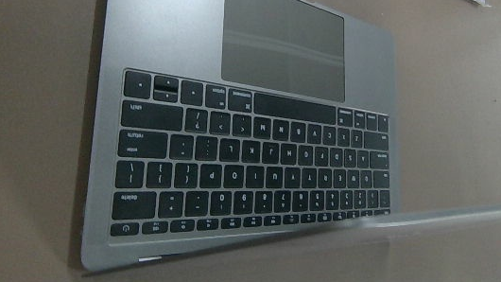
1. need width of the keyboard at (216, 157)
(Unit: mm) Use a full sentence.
Width-wise, the keyboard at (216, 157) comes in at 105 mm.
